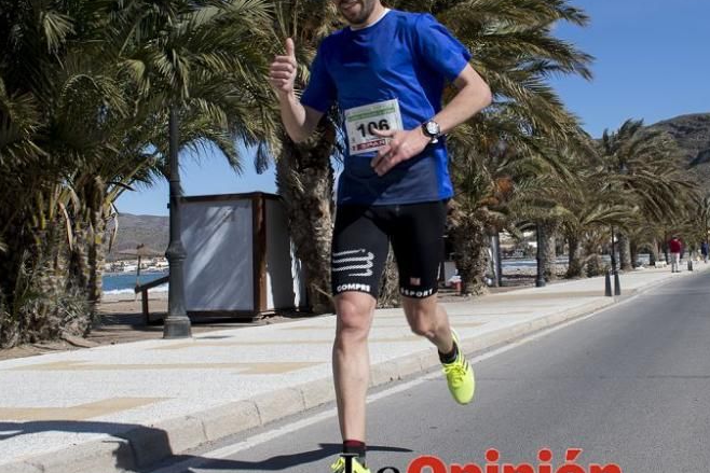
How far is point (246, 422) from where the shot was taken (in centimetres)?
615

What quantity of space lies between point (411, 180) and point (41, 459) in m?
2.18

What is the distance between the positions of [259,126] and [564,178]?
32.7 ft

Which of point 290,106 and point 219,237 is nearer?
point 290,106

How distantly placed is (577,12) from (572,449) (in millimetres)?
15809

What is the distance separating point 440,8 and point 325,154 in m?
3.46

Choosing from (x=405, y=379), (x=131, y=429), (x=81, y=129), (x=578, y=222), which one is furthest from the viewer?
(x=578, y=222)

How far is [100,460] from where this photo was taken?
189 inches

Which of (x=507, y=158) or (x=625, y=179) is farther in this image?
(x=625, y=179)

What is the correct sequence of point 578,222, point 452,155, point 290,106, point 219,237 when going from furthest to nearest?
point 578,222 > point 452,155 > point 219,237 > point 290,106

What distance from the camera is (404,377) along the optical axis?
869cm

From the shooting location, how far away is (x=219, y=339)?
12.7 metres

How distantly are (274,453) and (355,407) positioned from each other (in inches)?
59.4

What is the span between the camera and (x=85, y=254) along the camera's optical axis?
43.1 ft

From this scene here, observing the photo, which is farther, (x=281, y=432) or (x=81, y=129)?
(x=81, y=129)

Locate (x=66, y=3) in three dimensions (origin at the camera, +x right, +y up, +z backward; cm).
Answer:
(-338, 273, -1112)

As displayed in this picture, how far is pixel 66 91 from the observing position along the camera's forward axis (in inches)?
422

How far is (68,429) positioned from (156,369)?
3.46 meters

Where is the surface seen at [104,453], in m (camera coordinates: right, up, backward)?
(-1.26, -1.09, -4.82)

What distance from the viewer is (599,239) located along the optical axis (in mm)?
47698

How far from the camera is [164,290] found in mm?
52472

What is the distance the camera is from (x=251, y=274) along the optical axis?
17.5 metres

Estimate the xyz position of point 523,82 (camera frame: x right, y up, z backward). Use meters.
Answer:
(3.16, 2.89, -18.32)
